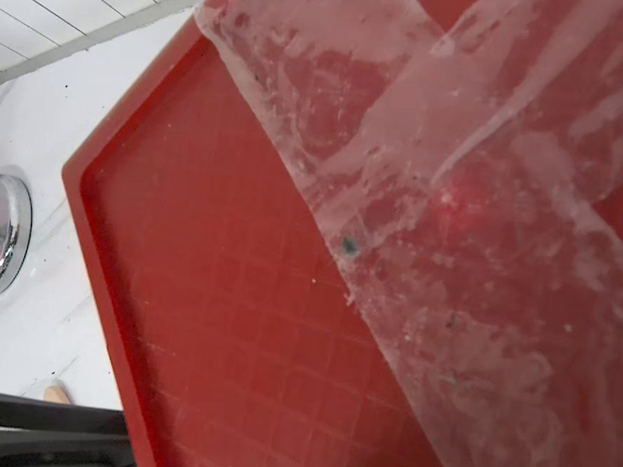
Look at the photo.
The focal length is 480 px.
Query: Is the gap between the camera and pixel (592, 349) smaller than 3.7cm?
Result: No.
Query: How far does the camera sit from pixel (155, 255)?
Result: ~15.0cm.
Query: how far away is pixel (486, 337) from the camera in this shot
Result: ~9.0cm.
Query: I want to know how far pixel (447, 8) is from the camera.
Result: ~11.5cm.
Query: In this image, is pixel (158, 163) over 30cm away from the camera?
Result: No.
